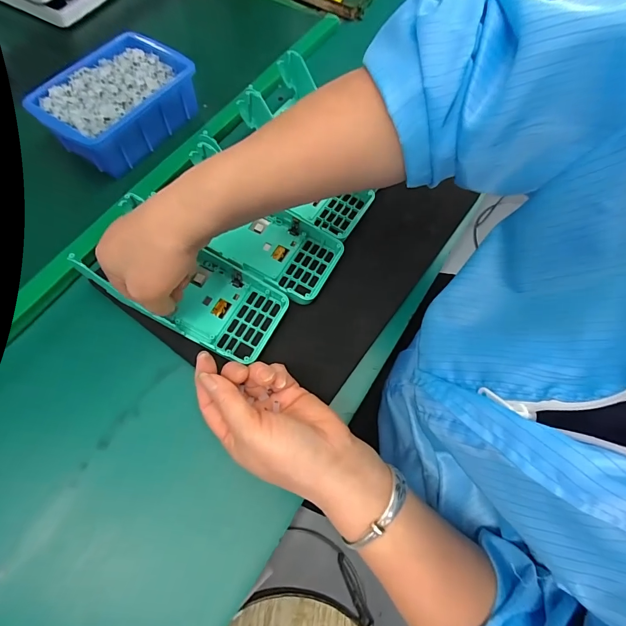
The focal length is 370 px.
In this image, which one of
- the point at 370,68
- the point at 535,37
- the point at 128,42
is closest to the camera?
the point at 535,37

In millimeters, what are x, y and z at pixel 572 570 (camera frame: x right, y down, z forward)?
(125, 124, 180)

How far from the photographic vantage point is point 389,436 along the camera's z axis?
1.283ft

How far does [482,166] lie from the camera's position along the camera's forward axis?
232 mm

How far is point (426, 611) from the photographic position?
0.782 ft

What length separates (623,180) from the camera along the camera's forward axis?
0.614ft

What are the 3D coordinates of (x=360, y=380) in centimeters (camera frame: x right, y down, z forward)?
(4.3, 6.1, 33.8)

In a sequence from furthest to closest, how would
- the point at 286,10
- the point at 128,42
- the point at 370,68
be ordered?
the point at 286,10 > the point at 128,42 > the point at 370,68

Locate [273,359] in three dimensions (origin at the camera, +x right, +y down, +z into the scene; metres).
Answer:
(-0.035, 0.041, 0.327)

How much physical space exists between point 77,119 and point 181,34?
0.34 m

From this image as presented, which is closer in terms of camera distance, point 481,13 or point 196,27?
point 481,13

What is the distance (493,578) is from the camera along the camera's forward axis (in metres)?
0.25

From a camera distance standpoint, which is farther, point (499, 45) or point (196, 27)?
point (196, 27)

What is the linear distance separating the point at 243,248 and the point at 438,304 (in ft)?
0.62

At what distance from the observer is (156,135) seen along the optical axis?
1.311 ft

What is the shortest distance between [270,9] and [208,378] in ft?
1.79

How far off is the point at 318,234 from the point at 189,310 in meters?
0.14

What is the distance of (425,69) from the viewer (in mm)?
205

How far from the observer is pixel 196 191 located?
234 mm

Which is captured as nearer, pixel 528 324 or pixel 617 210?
pixel 617 210

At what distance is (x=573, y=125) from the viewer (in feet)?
0.65

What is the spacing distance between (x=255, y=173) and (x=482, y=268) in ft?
0.58

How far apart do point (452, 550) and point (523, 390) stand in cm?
13.0
